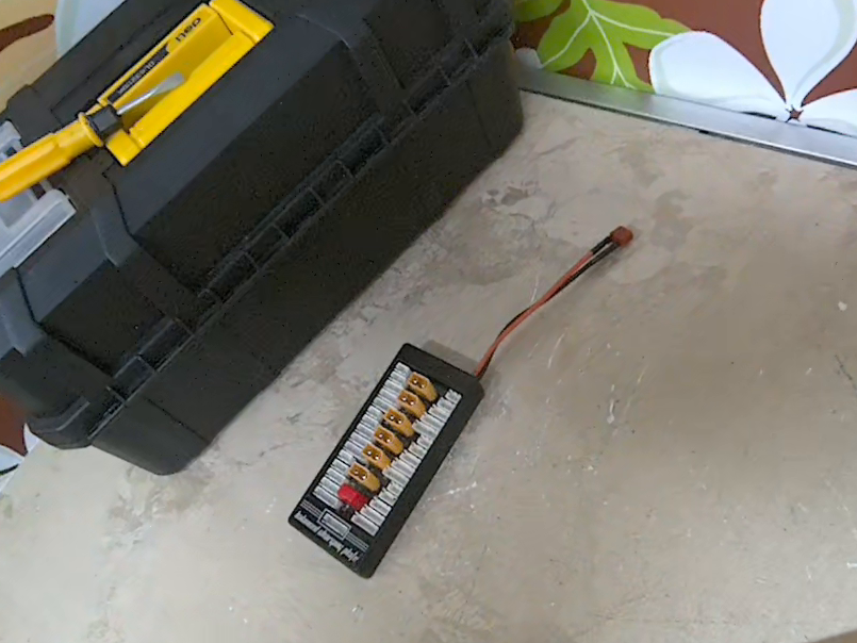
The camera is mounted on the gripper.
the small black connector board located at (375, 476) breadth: 67 mm
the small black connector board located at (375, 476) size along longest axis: 140 mm
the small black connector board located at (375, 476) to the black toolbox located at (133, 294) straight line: 180 mm
